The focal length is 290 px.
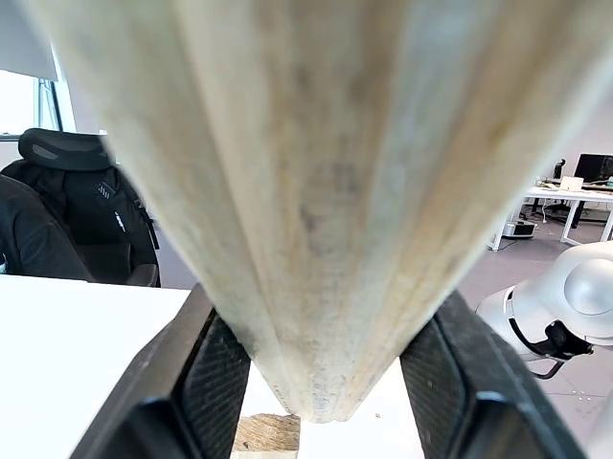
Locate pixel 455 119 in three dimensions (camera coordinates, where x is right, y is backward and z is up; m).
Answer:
(0.016, -0.032, 0.014)

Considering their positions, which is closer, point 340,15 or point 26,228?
point 340,15

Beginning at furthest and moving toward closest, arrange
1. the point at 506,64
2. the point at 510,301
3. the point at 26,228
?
the point at 26,228 > the point at 510,301 > the point at 506,64

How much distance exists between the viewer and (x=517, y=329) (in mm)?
277

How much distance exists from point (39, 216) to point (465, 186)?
1.05 metres

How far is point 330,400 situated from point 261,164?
83 mm

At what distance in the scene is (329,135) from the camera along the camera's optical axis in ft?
0.11

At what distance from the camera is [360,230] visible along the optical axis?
0.04m

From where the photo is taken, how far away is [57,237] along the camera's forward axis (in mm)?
789

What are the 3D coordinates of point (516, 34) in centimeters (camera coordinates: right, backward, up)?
(1.9, -2.8, 2.1)

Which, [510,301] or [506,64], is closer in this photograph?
[506,64]

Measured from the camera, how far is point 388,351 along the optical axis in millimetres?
73

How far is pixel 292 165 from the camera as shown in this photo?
34 mm

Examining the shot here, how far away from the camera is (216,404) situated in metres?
0.06

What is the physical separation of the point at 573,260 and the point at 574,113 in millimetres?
267

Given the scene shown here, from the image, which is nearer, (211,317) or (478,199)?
(478,199)

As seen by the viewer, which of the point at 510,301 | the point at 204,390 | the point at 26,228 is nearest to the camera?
the point at 204,390

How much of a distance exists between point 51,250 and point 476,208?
102.6 centimetres

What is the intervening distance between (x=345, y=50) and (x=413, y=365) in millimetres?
71

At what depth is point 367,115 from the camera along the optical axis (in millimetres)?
31

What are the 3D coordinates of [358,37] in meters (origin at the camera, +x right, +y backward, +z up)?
(0.004, -0.027, 0.020)

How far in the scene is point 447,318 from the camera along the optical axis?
0.06m

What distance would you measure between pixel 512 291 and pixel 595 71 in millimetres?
323
